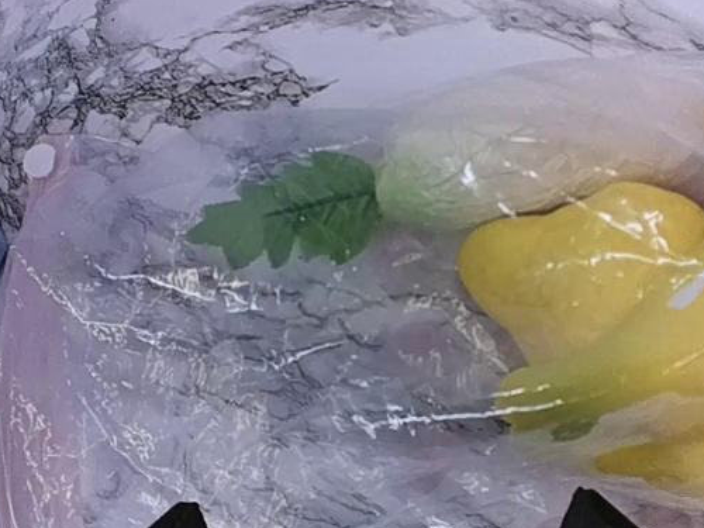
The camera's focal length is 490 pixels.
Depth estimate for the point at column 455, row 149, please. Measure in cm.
14.7
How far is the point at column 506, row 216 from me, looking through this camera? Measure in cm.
14.6
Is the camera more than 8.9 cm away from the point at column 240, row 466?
yep
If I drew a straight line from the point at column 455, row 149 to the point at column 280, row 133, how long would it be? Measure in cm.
9.6
